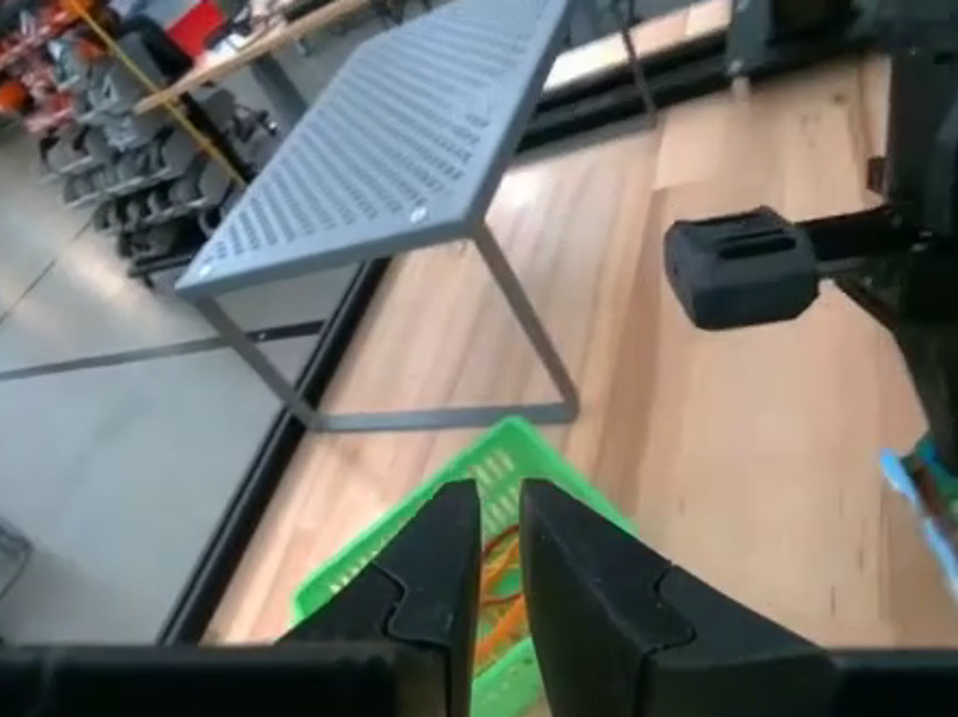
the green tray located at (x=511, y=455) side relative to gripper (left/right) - right
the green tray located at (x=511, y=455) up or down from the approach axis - down
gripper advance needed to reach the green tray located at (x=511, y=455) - 24 cm
